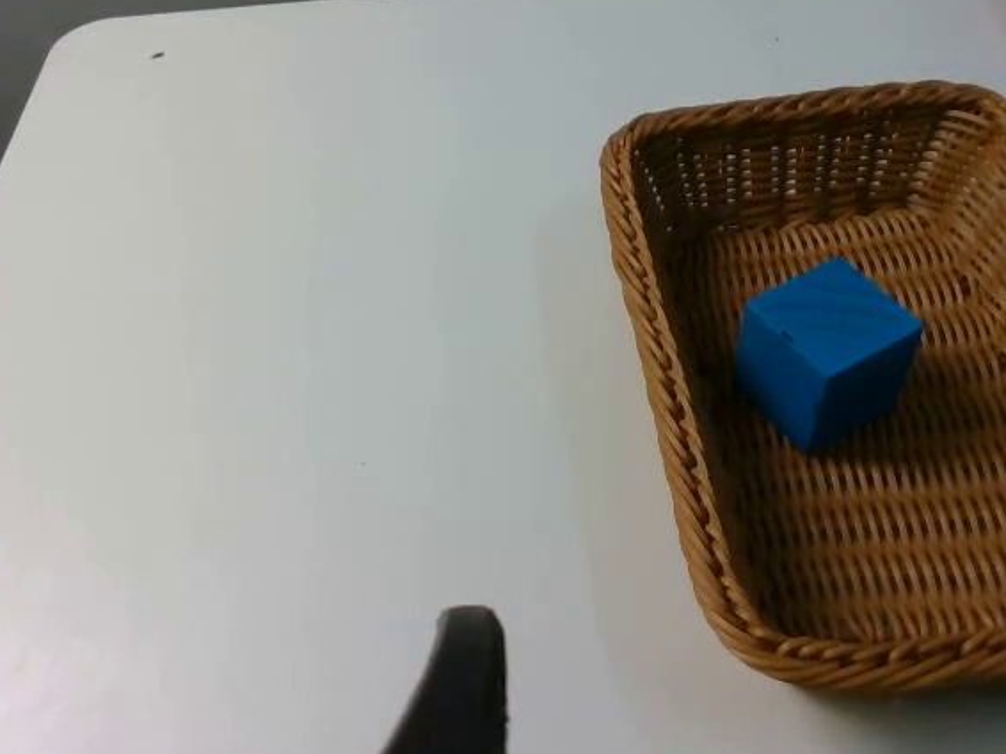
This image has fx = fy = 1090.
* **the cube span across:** 0.073 m.
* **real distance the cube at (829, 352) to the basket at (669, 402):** 0.068 m.
